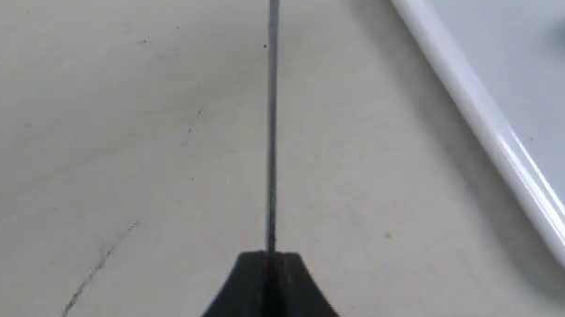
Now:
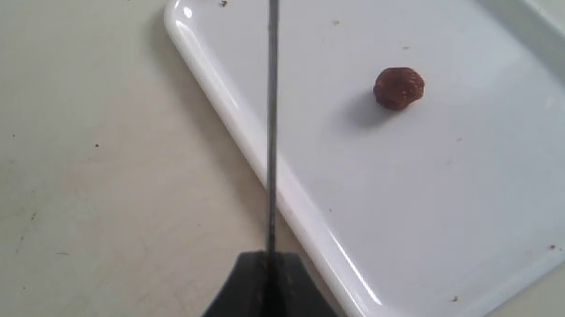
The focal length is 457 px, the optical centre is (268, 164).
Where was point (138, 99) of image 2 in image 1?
out of view
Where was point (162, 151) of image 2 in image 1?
[335, 56]
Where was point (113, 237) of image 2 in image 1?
[281, 142]
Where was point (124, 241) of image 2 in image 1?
[293, 147]
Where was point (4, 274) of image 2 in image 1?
[171, 166]
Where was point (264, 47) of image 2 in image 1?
out of view
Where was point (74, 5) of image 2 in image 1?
out of view
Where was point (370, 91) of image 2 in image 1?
out of view
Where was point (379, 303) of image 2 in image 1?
out of view
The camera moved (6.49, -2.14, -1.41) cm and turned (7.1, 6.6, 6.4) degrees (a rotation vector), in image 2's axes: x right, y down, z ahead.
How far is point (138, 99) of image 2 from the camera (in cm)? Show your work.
Same point in image 1: out of view, so can't triangulate
Depth ≈ 28.6 cm
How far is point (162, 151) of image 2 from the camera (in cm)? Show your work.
Same point in image 1: (335, 56)
Lens distortion: small
Without the rotation = (335, 56) rotated by (-7.1, -6.6, -6.4) degrees = (272, 111)
Shift in x = 272 - 162 = 110 px
Pixels from centre = 272 - 268 = 4 px
Depth = (focal length × move right - pixels from centre × move ahead) / shift = (457 × 6.49 - 4 × (-1.41)) / 110 = (2965.93 - (-5.64)) / 110 = 2971.57 / 110 = 27.0 cm
